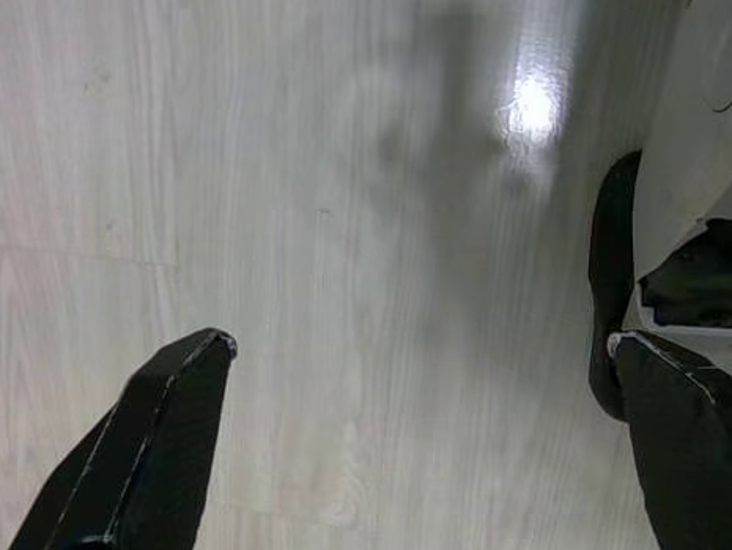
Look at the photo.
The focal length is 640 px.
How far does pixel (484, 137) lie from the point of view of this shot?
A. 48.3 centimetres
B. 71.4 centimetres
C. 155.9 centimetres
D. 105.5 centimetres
A
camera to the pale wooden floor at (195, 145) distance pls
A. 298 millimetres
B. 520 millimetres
B
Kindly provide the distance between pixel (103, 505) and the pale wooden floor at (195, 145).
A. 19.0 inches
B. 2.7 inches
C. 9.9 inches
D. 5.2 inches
A
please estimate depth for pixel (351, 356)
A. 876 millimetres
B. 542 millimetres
B
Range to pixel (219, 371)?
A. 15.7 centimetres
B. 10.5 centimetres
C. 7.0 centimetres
B
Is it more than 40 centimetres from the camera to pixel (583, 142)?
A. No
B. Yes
B
